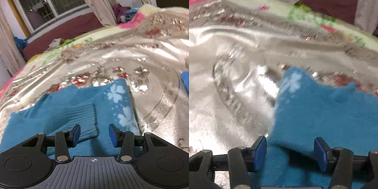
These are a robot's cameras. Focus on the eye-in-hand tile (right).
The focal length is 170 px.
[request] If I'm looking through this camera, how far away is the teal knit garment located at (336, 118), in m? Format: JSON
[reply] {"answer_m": 0.244}
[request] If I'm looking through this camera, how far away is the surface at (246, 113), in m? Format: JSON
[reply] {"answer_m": 0.235}
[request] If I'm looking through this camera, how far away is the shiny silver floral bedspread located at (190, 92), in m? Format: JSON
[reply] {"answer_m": 0.219}
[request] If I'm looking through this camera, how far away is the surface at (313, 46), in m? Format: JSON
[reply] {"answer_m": 0.491}
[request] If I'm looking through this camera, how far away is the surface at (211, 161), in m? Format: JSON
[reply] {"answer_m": 0.084}
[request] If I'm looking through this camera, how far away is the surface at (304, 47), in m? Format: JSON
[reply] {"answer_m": 0.475}
